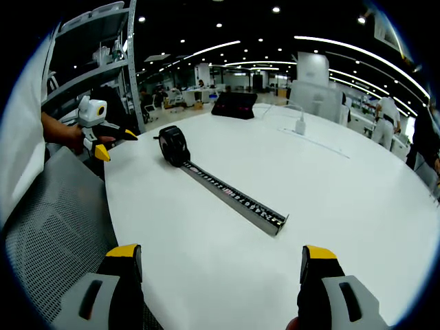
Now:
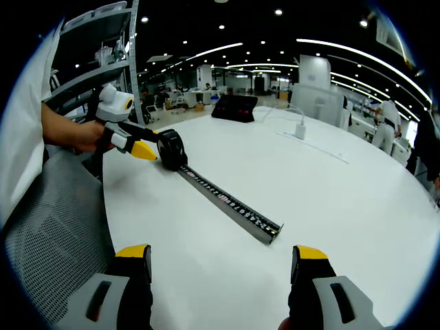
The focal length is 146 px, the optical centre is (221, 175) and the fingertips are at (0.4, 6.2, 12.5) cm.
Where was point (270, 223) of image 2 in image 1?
[276, 215]
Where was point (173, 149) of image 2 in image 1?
[176, 145]
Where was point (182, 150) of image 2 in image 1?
[185, 146]
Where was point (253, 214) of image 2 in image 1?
[258, 207]
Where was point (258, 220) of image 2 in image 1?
[264, 212]
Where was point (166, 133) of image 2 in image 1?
[168, 130]
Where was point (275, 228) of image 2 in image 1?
[280, 219]
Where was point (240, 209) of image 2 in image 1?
[246, 201]
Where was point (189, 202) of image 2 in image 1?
[192, 197]
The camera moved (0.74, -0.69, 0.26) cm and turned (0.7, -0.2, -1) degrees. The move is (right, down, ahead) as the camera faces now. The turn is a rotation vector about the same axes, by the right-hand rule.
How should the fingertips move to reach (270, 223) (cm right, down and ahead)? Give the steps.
In image 1: (276, 215)
Lens distortion: small
Corrected for the turn = (276, 215) rotated by (-0.7, 0.2, 1) degrees = (276, 218)
Shift in x = 276 - 270 = 6 px, too small to triangulate
Estimated depth ≈ 17.9 cm
Right of the camera ≈ 6.5 cm
Down from the camera ≈ 6.5 cm
From the fingertips = (right, down, depth) - fingertips = (6.5, 6.5, 17.9) - (0.4, 6.2, 12.5) = (6.1, 0.3, 5.4) cm
Between the fingers? no
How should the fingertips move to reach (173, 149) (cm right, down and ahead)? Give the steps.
In image 1: (176, 145)
Lens distortion: small
Corrected for the turn = (176, 145) rotated by (-0.7, 0.2, 1) degrees = (177, 146)
Shift in x = 177 - 173 = 4 px, too small to triangulate
Estimated depth ≈ 29.4 cm
Right of the camera ≈ -10.2 cm
Down from the camera ≈ -5.5 cm
From the fingertips = (right, down, depth) - fingertips = (-10.2, -5.5, 29.4) - (0.4, 6.2, 12.5) = (-10.6, -11.7, 16.9) cm
Between the fingers? no
